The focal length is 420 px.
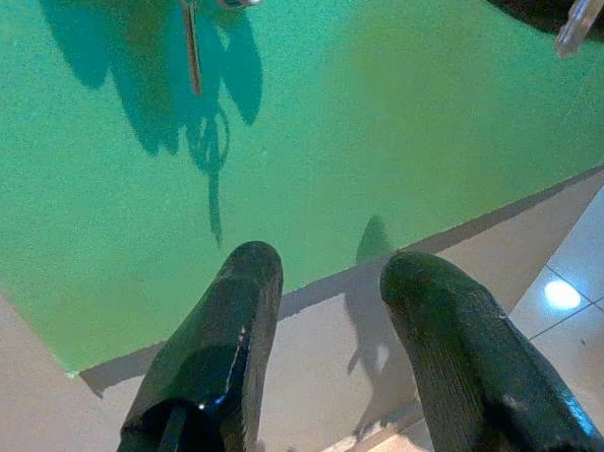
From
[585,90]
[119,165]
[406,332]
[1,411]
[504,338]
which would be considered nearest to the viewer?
[504,338]

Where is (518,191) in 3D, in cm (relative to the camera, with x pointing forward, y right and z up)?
(40.7, 21.3, 3.3)

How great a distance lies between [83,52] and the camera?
0.149 meters

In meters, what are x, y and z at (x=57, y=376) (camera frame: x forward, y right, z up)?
(0.261, -0.157, -0.097)

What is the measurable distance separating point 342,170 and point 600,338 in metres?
1.067

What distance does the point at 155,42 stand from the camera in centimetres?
15.7

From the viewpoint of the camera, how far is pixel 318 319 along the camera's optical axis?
0.398m

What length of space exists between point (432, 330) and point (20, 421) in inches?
12.35

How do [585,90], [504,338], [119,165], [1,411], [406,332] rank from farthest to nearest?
[585,90] > [1,411] > [119,165] > [406,332] > [504,338]

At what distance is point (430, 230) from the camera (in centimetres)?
36.5

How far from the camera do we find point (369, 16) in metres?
0.203

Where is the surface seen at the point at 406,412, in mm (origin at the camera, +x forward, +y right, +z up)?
(816, 208, -376)

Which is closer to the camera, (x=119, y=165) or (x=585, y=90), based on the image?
(x=119, y=165)

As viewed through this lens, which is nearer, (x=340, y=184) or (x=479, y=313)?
(x=479, y=313)

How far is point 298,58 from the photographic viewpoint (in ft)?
0.644

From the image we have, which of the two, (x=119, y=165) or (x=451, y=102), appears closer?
(x=119, y=165)

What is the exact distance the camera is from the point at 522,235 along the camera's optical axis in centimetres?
52.2

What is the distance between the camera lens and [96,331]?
0.770 ft

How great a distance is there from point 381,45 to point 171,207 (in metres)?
0.137

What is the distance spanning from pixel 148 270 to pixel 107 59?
11.3cm

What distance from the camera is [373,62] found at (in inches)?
8.65

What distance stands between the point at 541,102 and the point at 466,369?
0.333 metres

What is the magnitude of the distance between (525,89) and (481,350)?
0.994 feet
